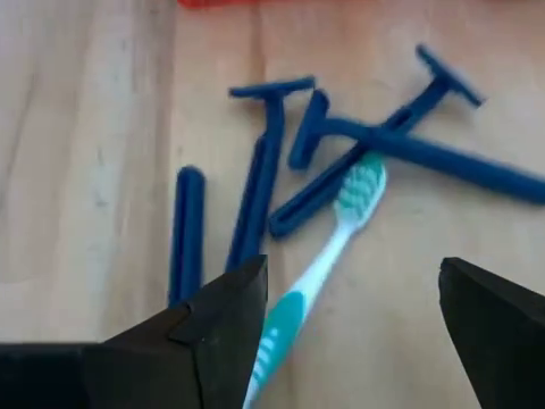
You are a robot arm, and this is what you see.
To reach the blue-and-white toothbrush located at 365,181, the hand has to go right.
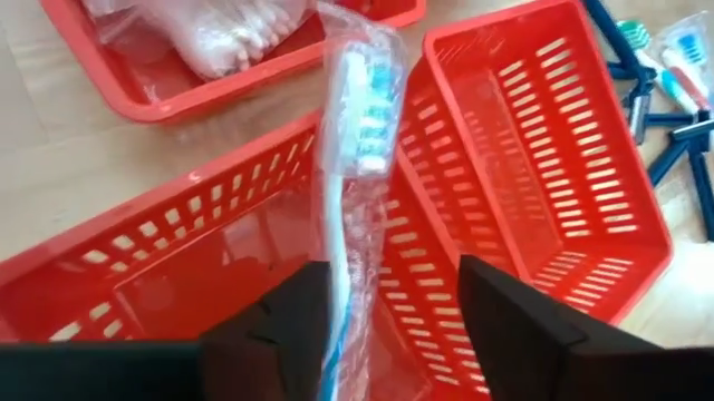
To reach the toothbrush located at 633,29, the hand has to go right.
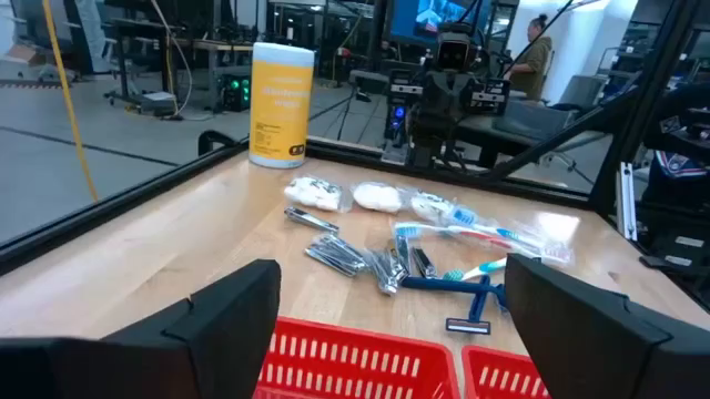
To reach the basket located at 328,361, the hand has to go left.
